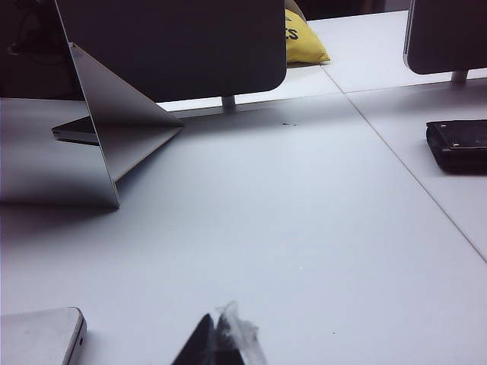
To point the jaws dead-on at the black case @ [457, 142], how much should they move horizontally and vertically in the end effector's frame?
right: 9 in, then down: 3 in
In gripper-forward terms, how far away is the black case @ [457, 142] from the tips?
about 12 in
